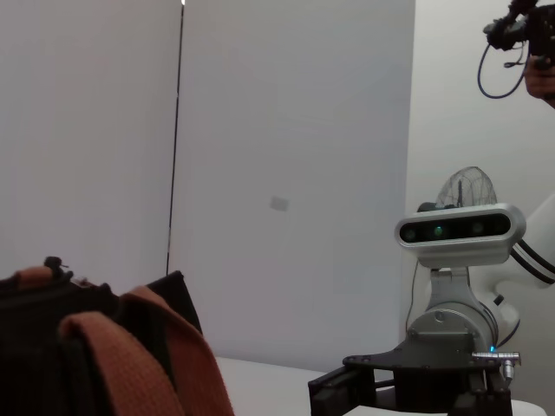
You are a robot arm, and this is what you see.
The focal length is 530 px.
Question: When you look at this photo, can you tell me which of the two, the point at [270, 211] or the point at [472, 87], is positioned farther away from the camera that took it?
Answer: That would be the point at [472, 87].

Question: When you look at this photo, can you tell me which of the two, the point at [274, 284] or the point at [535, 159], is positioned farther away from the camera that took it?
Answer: That would be the point at [535, 159].

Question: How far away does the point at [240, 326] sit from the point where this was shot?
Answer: I'd estimate 87 centimeters.

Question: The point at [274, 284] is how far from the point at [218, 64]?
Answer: About 37 centimeters.

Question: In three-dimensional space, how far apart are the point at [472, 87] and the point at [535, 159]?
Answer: Close to 32 centimeters.

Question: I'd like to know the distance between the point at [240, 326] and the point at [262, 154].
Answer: I'd say 29 centimeters.

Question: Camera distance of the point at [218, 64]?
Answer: The depth is 86 centimeters.

